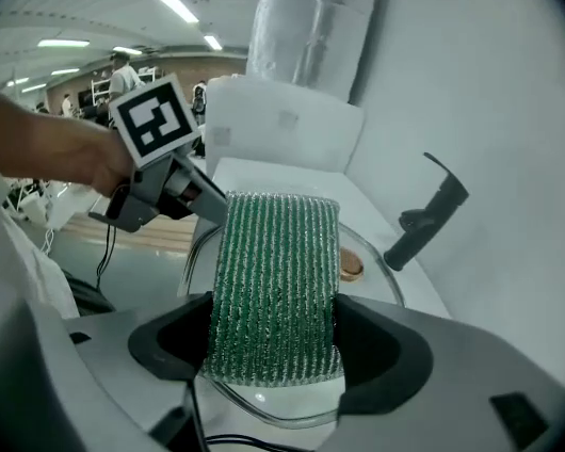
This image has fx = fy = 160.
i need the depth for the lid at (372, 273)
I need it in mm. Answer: 266 mm
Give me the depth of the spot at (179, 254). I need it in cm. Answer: 97.0 cm
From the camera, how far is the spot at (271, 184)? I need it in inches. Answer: 15.4 in
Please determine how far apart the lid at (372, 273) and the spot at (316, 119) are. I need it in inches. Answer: 18.0 in
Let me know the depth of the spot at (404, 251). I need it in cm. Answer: 24.2 cm
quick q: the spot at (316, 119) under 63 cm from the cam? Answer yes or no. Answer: Yes
